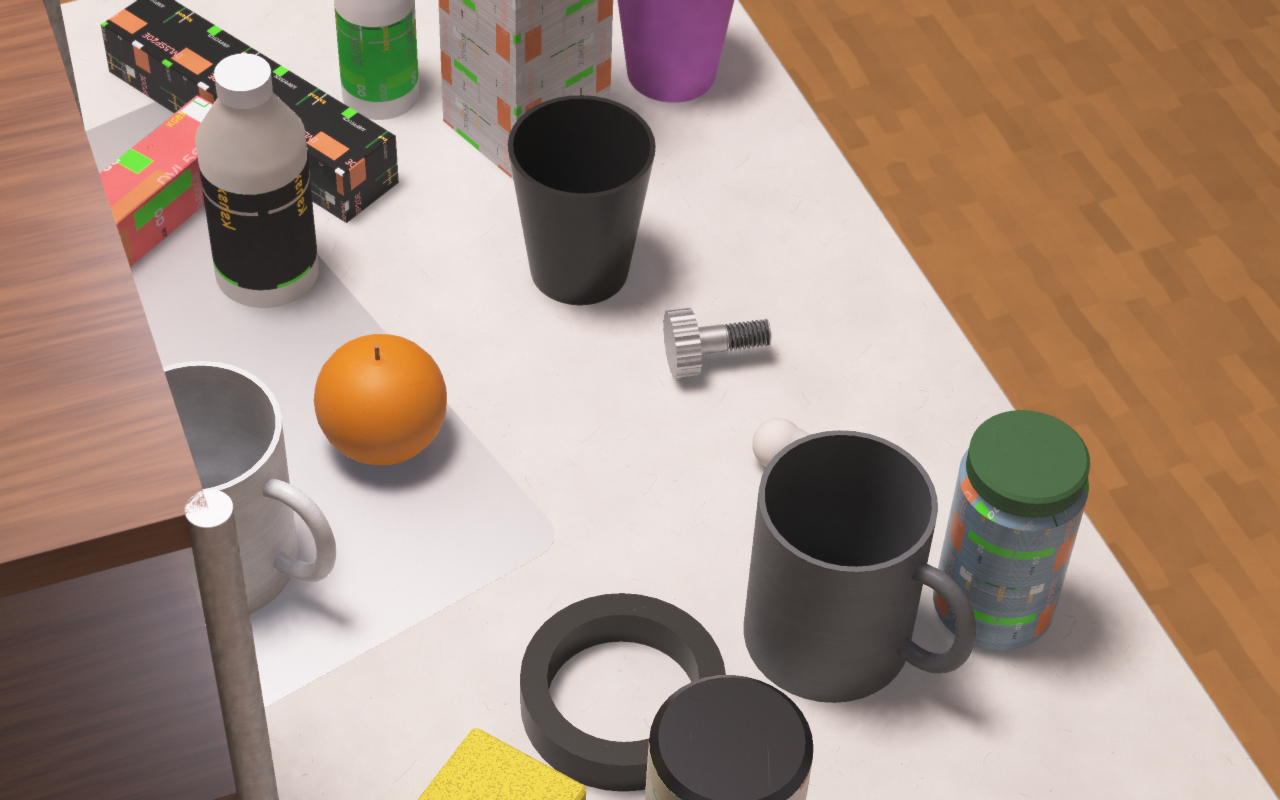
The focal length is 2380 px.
Please report the distance between the lens and the box at [183, 69]. A rough figure will do.
=> About 145 cm
Estimate the distance from the camera to the surface at [196, 415]. A rough figure will do.
=> About 123 cm
What's the z-distance of the bottle at [256, 188] from the camera? A rough figure will do.
=> About 130 cm
How long would a straight line from the box at [183, 69] to the bolt at [706, 339] be? A rough figure will do.
=> About 37 cm
Please compare the surface at [39, 788] and the bolt at [706, 339] and say which is nearer to the camera.
=> The surface at [39, 788]
How far does the surface at [146, 609] lie from the point of view of this shot? A rough figure will do.
=> About 85 cm
Estimate the camera's range to the surface at [566, 600]. A rough figure will do.
=> About 125 cm
